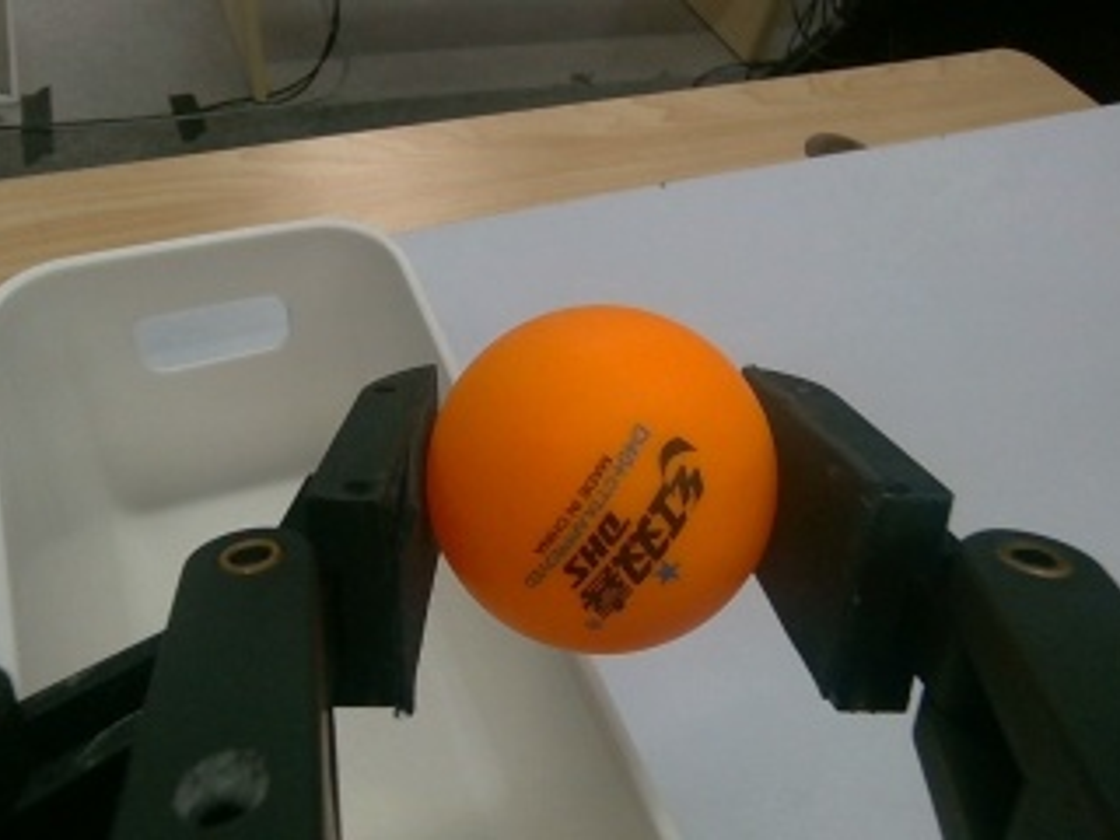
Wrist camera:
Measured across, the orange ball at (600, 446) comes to 4.0 centimeters.
